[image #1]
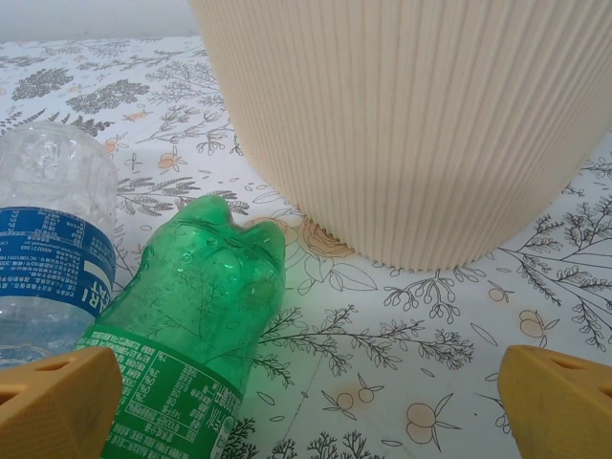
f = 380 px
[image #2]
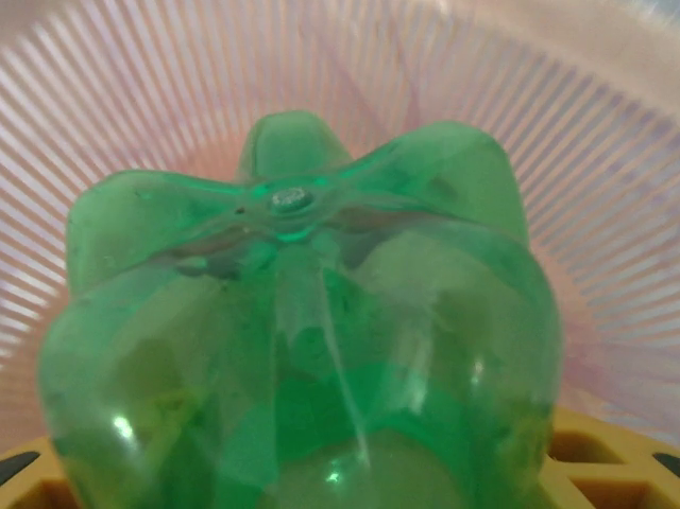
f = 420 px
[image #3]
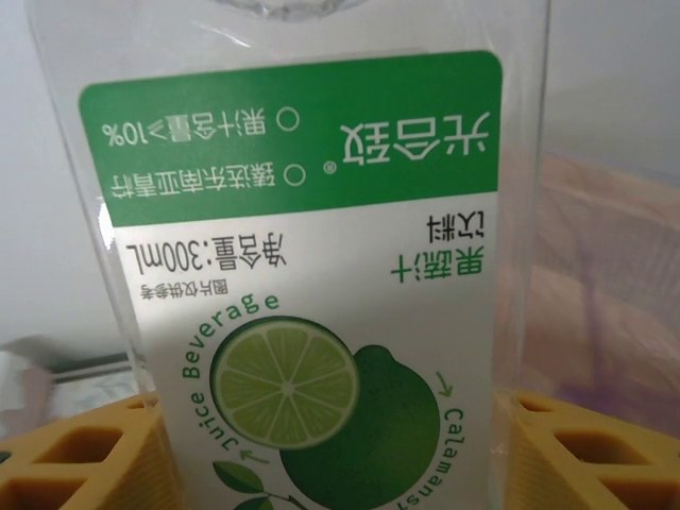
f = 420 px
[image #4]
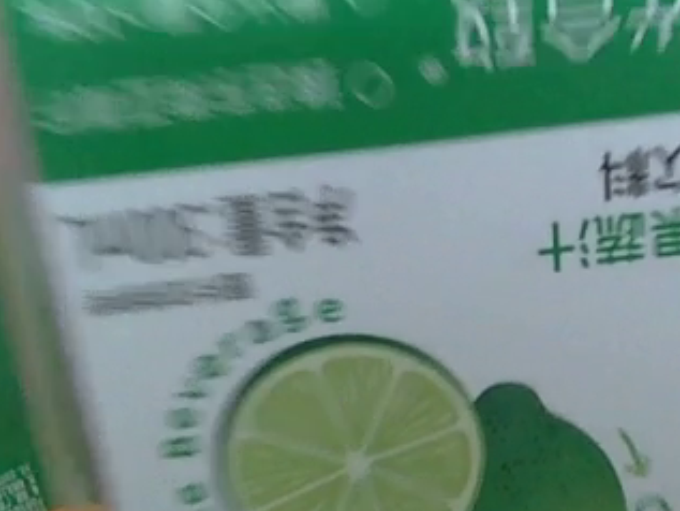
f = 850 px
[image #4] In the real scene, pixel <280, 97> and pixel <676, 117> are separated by 0.028 metres, point to point.
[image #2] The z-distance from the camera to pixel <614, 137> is 0.141 metres.
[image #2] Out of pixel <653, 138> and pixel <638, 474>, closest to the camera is pixel <638, 474>.
